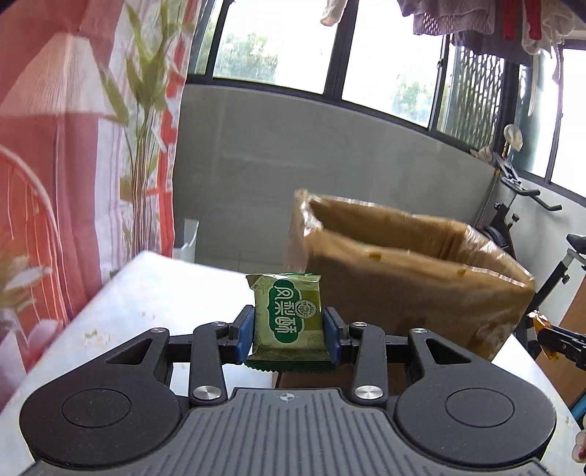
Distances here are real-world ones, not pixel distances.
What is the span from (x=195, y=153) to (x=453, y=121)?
181.8cm

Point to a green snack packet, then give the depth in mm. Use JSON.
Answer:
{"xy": [289, 319], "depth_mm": 139}

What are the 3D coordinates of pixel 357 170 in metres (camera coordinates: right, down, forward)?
(0.406, -0.451, 1.524)

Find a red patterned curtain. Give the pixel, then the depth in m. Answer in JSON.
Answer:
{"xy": [73, 165], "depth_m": 0.317}

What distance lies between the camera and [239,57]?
1.284 metres

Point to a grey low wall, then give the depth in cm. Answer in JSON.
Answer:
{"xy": [330, 154], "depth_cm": 146.3}

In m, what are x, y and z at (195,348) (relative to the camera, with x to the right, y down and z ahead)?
(-0.031, 0.033, 0.083)

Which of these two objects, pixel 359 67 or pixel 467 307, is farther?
pixel 359 67

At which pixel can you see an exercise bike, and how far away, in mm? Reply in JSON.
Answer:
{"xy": [501, 227], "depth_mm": 1320}

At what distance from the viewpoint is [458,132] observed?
65.14 inches

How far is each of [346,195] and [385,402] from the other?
5.251 feet

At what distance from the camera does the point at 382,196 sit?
1615mm

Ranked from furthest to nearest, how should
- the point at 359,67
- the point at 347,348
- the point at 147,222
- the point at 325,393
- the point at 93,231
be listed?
1. the point at 359,67
2. the point at 147,222
3. the point at 93,231
4. the point at 347,348
5. the point at 325,393

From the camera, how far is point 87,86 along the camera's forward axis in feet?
0.922

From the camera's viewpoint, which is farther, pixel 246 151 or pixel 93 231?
pixel 246 151

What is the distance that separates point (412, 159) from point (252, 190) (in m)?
1.006

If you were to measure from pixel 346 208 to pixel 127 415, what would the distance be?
37.5 centimetres

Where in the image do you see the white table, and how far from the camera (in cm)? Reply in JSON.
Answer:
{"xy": [154, 293], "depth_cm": 45.0}

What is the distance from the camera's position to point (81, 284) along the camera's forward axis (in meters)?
0.396

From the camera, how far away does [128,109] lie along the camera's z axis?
428 millimetres

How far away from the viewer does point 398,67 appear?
1386 mm

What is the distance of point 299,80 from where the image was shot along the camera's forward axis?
139.1 cm

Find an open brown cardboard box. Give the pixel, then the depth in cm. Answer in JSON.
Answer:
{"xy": [403, 271], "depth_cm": 21.0}
